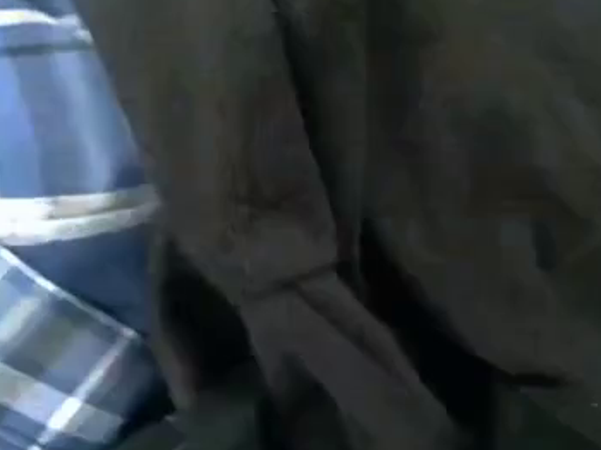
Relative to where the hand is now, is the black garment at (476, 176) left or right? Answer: right
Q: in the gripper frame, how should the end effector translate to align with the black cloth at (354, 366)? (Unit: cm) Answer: left: 0.7 / up: 1.2
